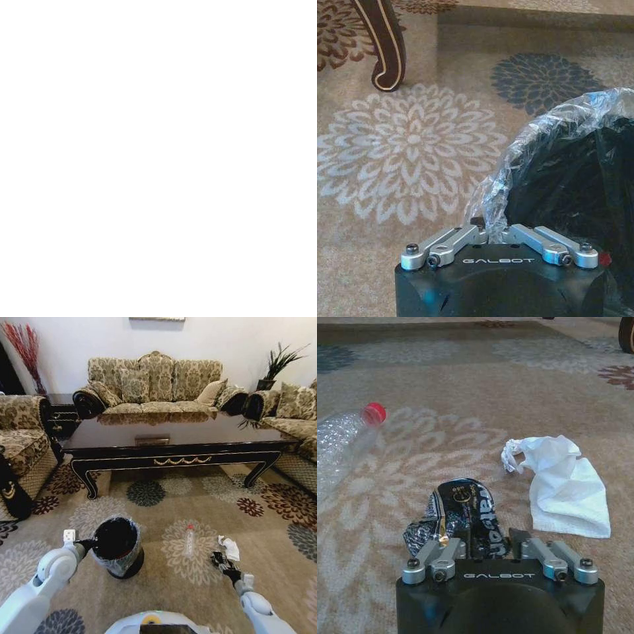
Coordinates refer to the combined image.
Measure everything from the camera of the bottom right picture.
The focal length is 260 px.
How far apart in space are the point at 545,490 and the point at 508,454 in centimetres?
7.9

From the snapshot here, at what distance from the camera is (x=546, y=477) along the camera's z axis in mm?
272

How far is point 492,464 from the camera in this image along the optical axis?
35.0cm

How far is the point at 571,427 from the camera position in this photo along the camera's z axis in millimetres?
434

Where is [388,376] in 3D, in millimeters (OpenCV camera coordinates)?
(-210, -239, 622)

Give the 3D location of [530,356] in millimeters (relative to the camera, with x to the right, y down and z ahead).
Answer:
(167, -360, 779)

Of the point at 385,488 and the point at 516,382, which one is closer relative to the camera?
the point at 385,488

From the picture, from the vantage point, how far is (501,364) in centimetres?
70.8

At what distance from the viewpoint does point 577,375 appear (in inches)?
25.41

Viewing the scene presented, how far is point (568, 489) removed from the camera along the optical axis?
286 mm

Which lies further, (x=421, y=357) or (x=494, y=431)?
(x=421, y=357)

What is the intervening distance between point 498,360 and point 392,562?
65.5cm

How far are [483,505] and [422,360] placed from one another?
627mm

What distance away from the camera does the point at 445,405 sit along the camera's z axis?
494mm

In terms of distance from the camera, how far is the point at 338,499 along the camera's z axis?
294 mm

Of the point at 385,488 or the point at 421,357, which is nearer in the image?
the point at 385,488

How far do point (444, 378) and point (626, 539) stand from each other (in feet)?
1.696
